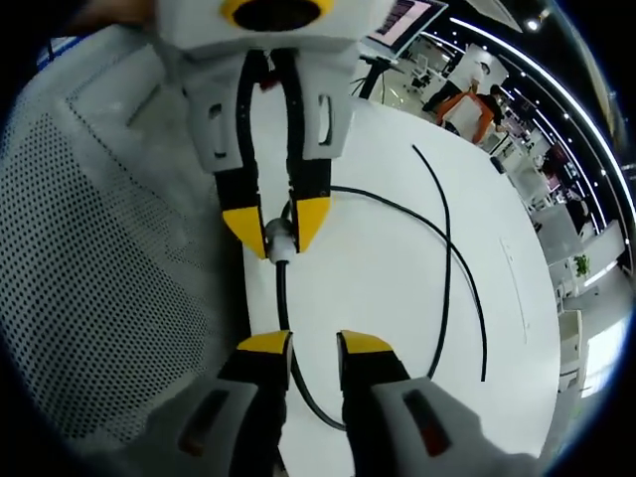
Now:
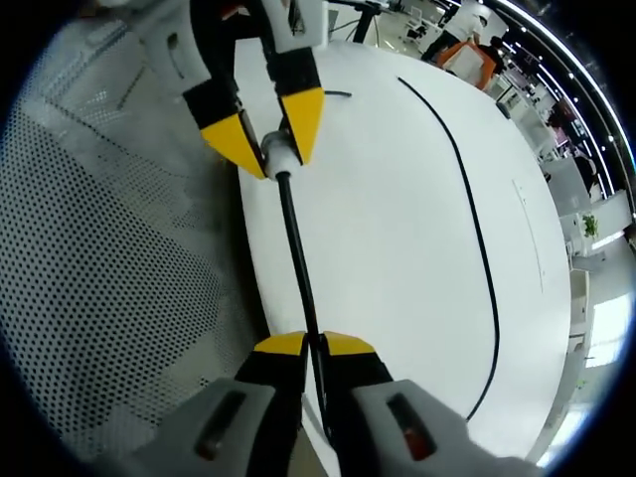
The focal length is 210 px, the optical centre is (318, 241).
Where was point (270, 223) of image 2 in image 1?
[268, 289]
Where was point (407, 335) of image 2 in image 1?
hidden
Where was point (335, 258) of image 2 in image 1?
[323, 325]
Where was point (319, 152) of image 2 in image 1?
hidden
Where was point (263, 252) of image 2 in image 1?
[260, 315]
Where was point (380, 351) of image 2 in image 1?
hidden
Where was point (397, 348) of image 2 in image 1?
hidden
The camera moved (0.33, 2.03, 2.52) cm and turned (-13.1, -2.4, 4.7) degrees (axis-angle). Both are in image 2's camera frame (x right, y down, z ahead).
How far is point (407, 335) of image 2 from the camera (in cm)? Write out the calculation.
In image 1: hidden, so can't triangulate
Estimated depth ~ 17.5 cm
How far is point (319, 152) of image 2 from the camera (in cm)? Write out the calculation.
In image 1: hidden, so can't triangulate
Estimated depth ~ 20.8 cm
